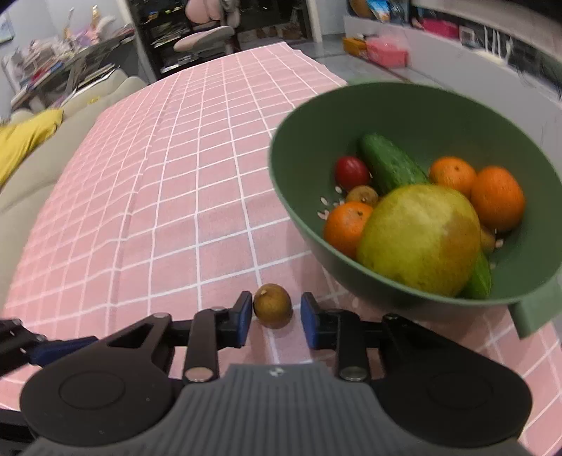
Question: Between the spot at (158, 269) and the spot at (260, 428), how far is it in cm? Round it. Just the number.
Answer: 20

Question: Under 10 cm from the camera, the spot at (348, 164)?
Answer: Nope

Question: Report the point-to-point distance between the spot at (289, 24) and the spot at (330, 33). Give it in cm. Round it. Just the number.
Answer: 111

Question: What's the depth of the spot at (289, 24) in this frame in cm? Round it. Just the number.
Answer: 281

